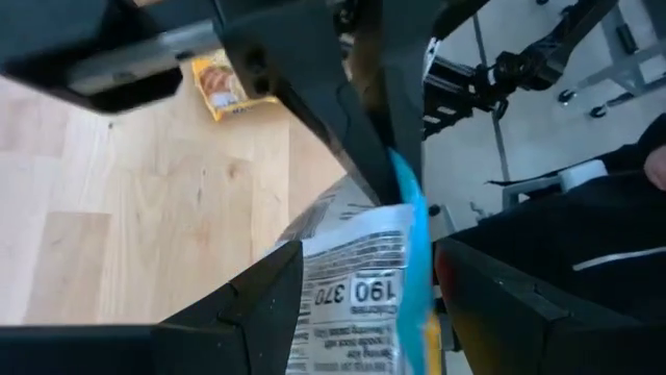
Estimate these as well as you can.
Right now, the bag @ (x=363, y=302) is 0.018 metres from the gripper tips.
